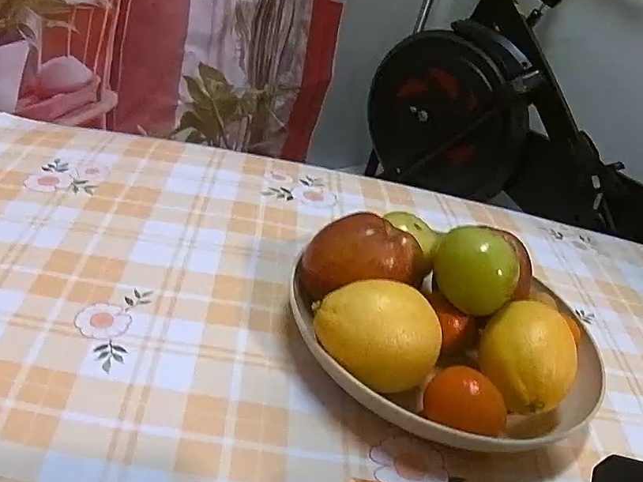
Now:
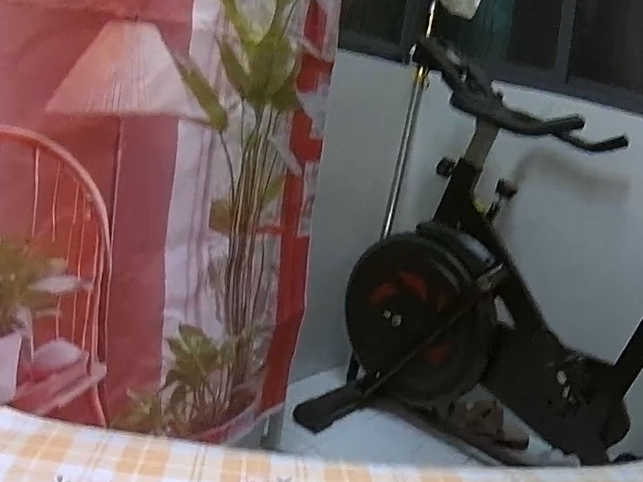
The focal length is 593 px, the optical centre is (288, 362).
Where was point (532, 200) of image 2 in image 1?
[574, 18]
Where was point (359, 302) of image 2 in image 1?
[385, 95]
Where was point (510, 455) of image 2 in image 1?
hidden
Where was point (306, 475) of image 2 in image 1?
[340, 179]
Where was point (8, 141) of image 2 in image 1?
out of view
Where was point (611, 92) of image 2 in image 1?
out of view
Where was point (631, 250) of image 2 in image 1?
out of view
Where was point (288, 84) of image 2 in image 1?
out of view
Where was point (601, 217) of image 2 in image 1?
out of view
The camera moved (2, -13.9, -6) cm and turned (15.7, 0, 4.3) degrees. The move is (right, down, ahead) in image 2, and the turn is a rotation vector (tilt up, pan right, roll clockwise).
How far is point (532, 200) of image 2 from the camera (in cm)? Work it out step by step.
Match in image 1: (574, 18)
Lens distortion: too large to triangulate
Depth ≈ 151.5 cm
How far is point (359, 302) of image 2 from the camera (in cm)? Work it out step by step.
Match in image 1: (385, 95)
Lens distortion: too large to triangulate
Depth ≈ 166.8 cm
